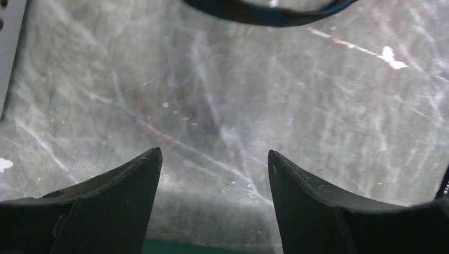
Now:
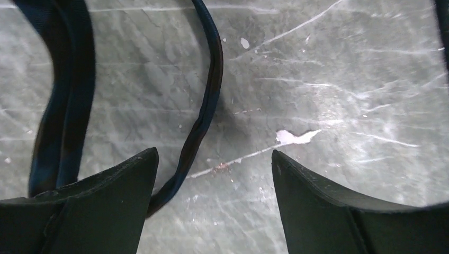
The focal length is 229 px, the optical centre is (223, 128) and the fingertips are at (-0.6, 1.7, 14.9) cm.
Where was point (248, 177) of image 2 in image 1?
[346, 63]
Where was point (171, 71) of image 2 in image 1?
out of view
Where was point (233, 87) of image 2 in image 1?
out of view
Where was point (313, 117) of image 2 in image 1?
[410, 54]
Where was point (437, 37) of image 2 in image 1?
out of view
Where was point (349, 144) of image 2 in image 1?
[414, 90]
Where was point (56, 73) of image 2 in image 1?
out of view
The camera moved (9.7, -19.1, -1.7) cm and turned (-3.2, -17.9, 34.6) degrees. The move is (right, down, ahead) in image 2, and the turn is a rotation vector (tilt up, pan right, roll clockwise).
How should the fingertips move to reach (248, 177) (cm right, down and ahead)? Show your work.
Match in image 1: (346, 63)
Lens distortion: small
With the camera's turn undone = (346, 63) rotated by (3.2, 17.9, -34.6) degrees = (375, -64)
Shift in y = -64 - 177 = -241 px
Pixels from centre = -64 - 128 = -192 px
Depth = (focal length * move down - pixels from centre * move ahead) / shift = (229 * (-19.1) - (-192) * (-1.7)) / (-241) = (-4373.9 - 326.4) / (-241) = -4700.3 / (-241) = 19.5 cm
Right of the camera = (x - centre x) * depth / focal length = (248 - 223) * 19.5 / 229 = 2.1 cm
Down from the camera = (y - centre y) * depth / focal length = (177 - 128) * 19.5 / 229 = 4.2 cm
From the fingertips = (right, down, depth) - fingertips = (2.1, 4.2, 19.5) - (-0.6, 1.7, 14.9) = (2.7, 2.5, 4.6) cm
Would the fingertips close on that exact spot? no
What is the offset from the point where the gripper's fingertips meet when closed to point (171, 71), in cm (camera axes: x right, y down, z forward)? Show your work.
Match in image 1: out of view, so can't triangulate
Estimated depth ≈ 17.9 cm
Right of the camera = (x - centre x) * depth / focal length = (171 - 223) * 17.9 / 229 = -4.1 cm
Down from the camera = (y - centre y) * depth / focal length = (71 - 128) * 17.9 / 229 = -4.5 cm
From the fingertips = (right, down, depth) - fingertips = (-4.1, -4.5, 17.9) - (-0.6, 1.7, 14.9) = (-3.5, -6.2, 3.0) cm
Would the fingertips close on that exact spot? no
